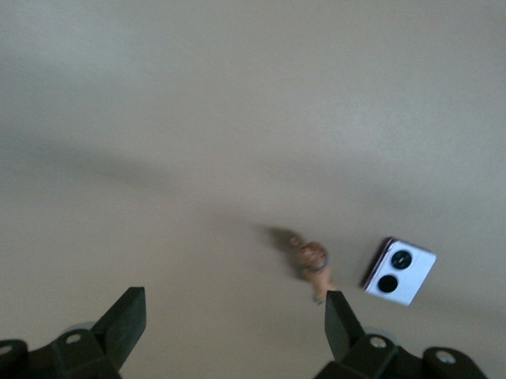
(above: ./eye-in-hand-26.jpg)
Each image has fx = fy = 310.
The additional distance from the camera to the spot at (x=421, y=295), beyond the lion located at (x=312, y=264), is 0.097 m.
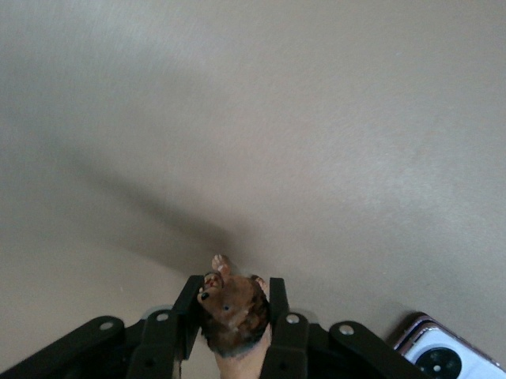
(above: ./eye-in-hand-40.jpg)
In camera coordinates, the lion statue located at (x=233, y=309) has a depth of 0.130 m.
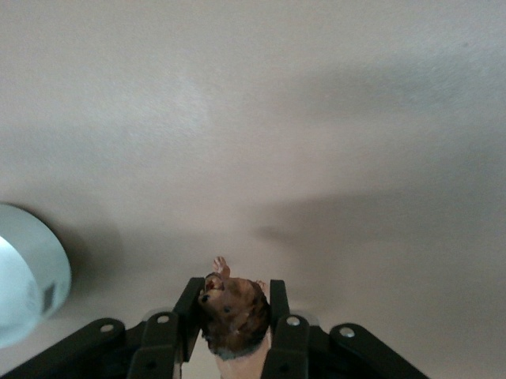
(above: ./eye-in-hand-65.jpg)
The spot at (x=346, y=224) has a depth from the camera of 0.228 m.
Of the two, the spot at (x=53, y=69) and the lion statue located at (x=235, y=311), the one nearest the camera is the lion statue located at (x=235, y=311).
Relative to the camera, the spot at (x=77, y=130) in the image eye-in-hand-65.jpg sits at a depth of 0.228 m.
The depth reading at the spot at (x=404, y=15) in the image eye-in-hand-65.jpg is 0.189 m.
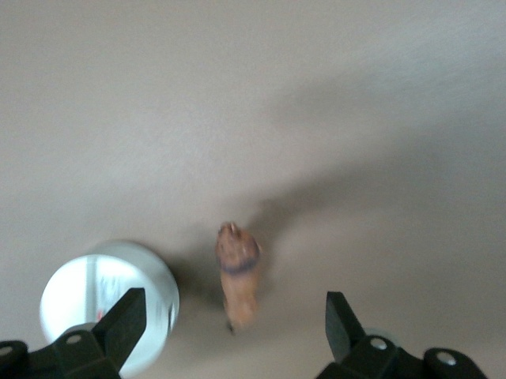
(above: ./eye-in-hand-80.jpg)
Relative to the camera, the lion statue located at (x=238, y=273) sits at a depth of 0.215 m.
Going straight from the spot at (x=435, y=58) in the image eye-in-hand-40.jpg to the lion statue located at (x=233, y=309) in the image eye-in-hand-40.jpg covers 0.167 m.
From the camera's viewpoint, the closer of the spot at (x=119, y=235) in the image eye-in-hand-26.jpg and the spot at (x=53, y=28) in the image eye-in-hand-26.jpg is the spot at (x=53, y=28) in the image eye-in-hand-26.jpg.
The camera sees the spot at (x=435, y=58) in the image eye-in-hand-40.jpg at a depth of 0.165 m.
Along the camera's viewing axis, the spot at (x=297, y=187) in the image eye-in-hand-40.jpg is 0.179 m out.
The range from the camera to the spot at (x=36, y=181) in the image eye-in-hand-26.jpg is 0.355 m.
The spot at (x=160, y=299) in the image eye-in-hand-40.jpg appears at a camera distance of 0.192 m.
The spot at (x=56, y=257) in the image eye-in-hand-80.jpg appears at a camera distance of 0.296 m.
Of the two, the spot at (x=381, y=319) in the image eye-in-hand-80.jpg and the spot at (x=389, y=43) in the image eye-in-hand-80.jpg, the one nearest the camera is the spot at (x=389, y=43) in the image eye-in-hand-80.jpg.
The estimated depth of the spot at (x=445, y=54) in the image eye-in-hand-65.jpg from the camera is 0.192 m.
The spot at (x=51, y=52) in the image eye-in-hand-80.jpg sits 0.260 m from the camera.
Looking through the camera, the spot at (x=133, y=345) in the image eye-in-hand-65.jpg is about 0.108 m away.
